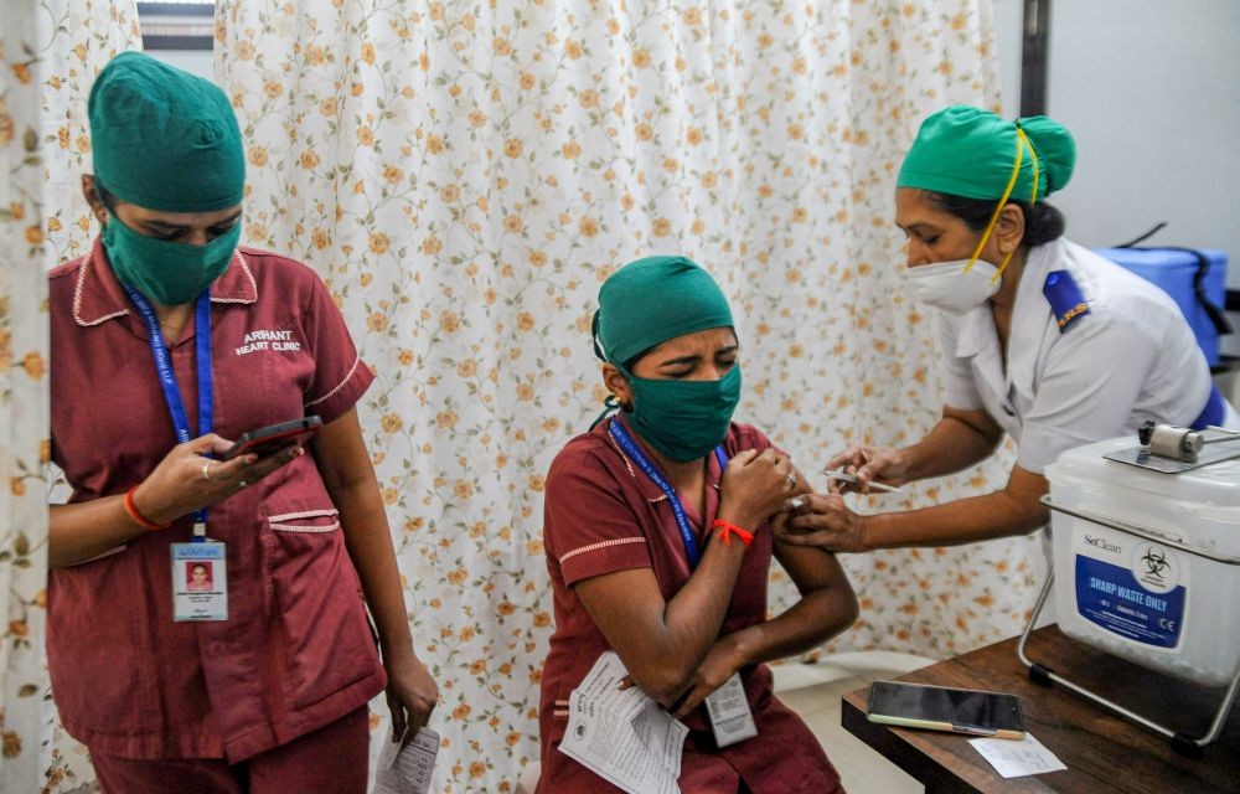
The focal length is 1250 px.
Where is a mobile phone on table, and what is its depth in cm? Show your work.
Location: (946, 710)
Edge pixels: (869, 700), (1023, 718)
Apparent size = √((1023 − 869)² + (718 − 700)²) = 155 px
Actual size ≈ 16.8 cm
Distance from the camera = focal length × actual size / apparent size = 1250 × 16.8 / 155 = 135.5 cm
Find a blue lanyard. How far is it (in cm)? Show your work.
Location: (176, 388)
Edge pixels: (139, 292), (206, 537)
Apparent size = √((206 − 139)² + (537 − 292)²) = 254 px
Actual size ≈ 27.2 cm
Distance from the camera = focal length × actual size / apparent size = 1250 × 27.2 / 254 = 133.9 cm
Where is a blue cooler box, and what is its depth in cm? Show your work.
Location: (1181, 284)
Edge pixels: (1095, 248), (1218, 333)
Apparent size = √((1218 − 1095)² + (333 − 248)²) = 150 px
Actual size ≈ 29.8 cm
Distance from the camera = focal length × actual size / apparent size = 1250 × 29.8 / 150 = 248.3 cm
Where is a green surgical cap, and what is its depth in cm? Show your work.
Location: (987, 155)
Edge pixels: (904, 158), (1075, 156)
Apparent size = √((1075 − 904)² + (158 − 156)²) = 171 px
Actual size ≈ 23.3 cm
Distance from the camera = focal length × actual size / apparent size = 1250 × 23.3 / 171 = 170.3 cm
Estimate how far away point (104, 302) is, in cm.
132.8
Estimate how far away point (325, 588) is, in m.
1.428
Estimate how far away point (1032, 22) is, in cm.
285.5
